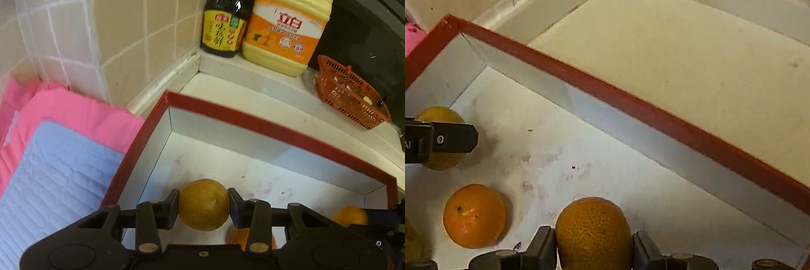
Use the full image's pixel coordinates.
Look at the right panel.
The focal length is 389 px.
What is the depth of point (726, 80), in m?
0.325
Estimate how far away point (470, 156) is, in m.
0.291
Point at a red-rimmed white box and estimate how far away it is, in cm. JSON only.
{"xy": [645, 108], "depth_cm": 18.5}
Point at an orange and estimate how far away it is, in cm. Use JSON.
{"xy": [593, 244], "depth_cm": 12.3}
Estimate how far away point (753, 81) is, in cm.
31.7
